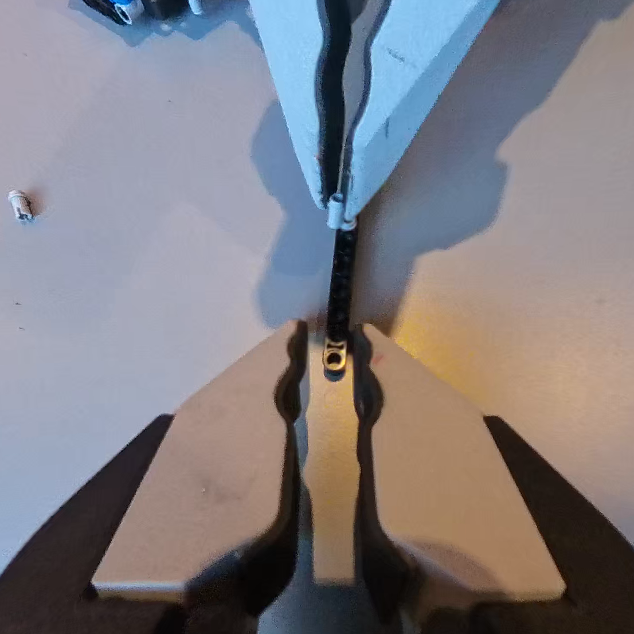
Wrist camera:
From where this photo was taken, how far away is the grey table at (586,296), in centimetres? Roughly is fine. 15 cm
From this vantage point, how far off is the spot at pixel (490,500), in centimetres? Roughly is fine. 7 cm
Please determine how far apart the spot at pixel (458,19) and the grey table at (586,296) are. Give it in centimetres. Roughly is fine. 10 cm
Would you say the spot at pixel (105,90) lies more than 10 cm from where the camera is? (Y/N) Y
